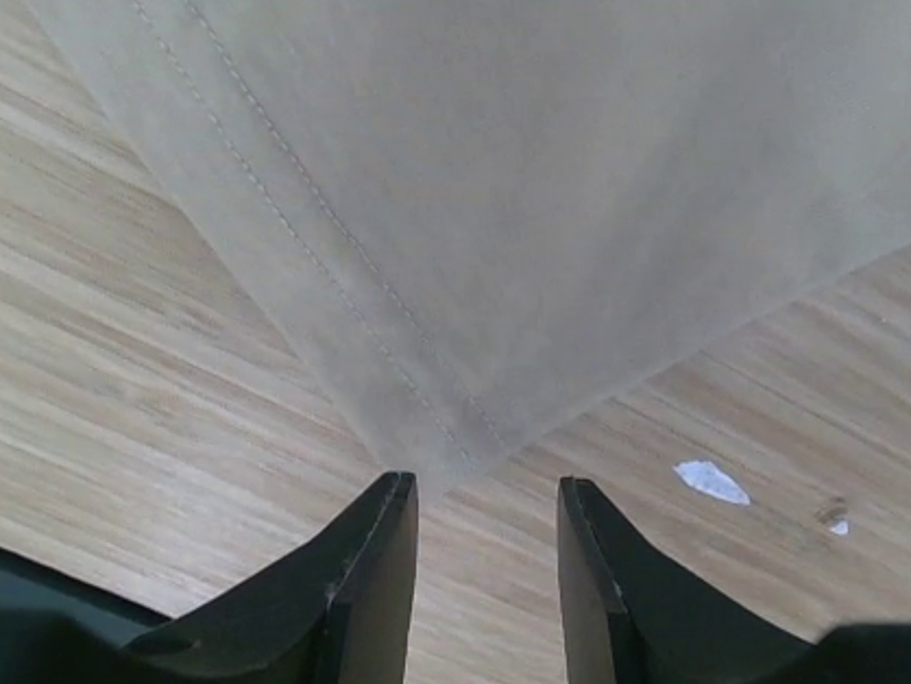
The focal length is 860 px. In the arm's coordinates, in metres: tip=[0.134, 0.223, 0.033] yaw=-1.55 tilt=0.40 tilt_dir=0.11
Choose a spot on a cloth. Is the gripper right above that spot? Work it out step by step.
Cloth: at (511, 131)
Where the gripper would land: (488, 428)
Error right in the picture ≈ 0.003 m
Error up in the picture ≈ 0.058 m
Picture right, in the arm's axes = (cos(yaw), sin(yaw)) = (cos(-1.55), sin(-1.55)) = (0.021, -1.000)
Picture up, in the arm's axes = (-sin(yaw), cos(yaw)) = (1.000, 0.021)
Move = error right × picture right + error up × picture up = 0.003 × (0.021, -1.000) + 0.058 × (1.000, 0.021) = (0.058, -0.002) m
Target = tip + move = (0.134, 0.223) + (0.058, -0.002) = (0.192, 0.221) m
Length of the move = √(0.058² + (-0.002)²) = 0.058 m
Lined up (within 0.02 m)? 0.058 ≥ 0.02, so no
